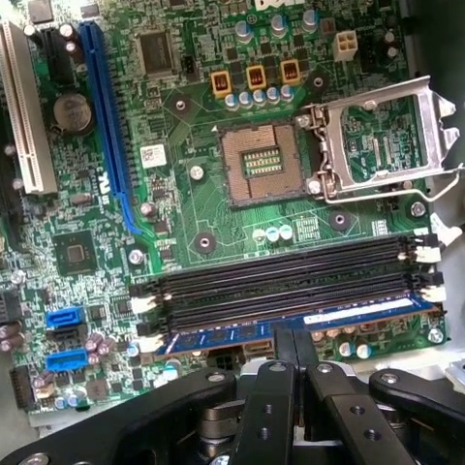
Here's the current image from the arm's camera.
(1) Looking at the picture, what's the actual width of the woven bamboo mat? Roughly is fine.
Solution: I don't see the woven bamboo mat anywhere in the frame.
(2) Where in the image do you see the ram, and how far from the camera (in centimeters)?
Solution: 371,313, 18 cm
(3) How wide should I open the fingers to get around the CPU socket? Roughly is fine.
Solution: From the image, the width of the CPU socket is estimated at 4 cm.
